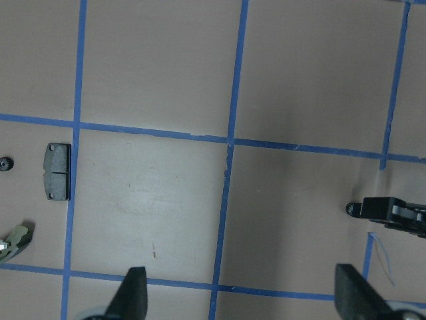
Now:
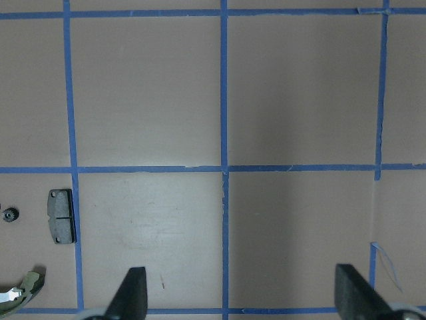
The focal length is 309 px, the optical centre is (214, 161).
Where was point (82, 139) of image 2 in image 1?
[88, 94]
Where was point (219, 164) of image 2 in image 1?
[225, 135]
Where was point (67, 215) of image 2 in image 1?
[64, 171]
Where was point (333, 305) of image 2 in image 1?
[325, 293]
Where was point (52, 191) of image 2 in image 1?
[51, 144]
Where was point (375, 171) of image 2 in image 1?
[380, 159]
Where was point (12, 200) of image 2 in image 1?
[9, 149]
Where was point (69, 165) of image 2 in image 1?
[71, 119]
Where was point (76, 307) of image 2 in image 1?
[61, 267]
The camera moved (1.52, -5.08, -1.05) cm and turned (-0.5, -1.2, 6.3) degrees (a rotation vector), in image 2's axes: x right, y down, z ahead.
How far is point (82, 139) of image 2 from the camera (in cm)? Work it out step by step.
Same point in image 1: (88, 94)
Lens distortion: small
Corrected for the turn = (88, 94) rotated by (0.5, 1.2, -6.3) degrees = (89, 106)
Parallax in y = 106 - 139 = -33 px
Pixels from centre = 106 - 161 = -55 px
Depth = (focal length * move down - pixels from centre * move ahead) / parallax = (309 * (-5.08) - (-55) * (-1.05)) / (-33) = (-1569.72 - 57.75) / (-33) = -1627.47 / (-33) = 49.3 cm
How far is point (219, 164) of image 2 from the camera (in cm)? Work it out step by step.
Same point in image 1: (225, 135)
Lens distortion: small
Corrected for the turn = (225, 135) rotated by (0.5, 1.2, -6.3) degrees = (228, 131)
Parallax in y = 131 - 164 = -33 px
Pixels from centre = 131 - 161 = -30 px
Depth = (focal length * move down - pixels from centre * move ahead) / parallax = (309 * (-5.08) - (-30) * (-1.05)) / (-33) = (-1569.72 - 31.5) / (-33) = -1601.22 / (-33) = 48.5 cm
